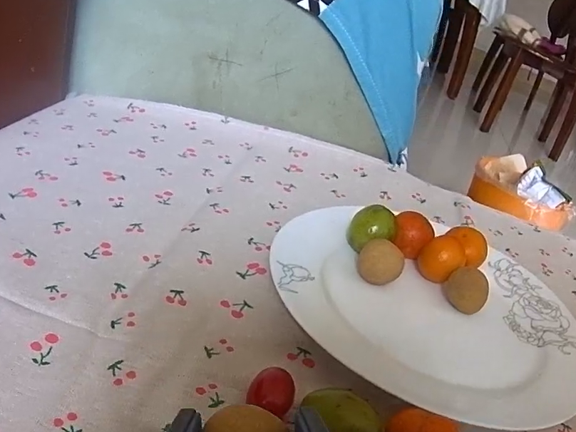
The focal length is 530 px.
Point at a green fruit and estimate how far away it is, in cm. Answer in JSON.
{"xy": [372, 222], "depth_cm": 32.0}
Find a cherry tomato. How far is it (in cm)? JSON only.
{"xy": [273, 386], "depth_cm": 21.8}
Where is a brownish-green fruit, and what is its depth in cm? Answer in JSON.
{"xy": [467, 290], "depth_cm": 29.8}
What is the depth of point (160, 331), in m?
0.25
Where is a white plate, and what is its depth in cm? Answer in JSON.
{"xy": [515, 364], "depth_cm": 27.5}
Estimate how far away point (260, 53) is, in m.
0.43
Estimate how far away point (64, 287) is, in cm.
25.6
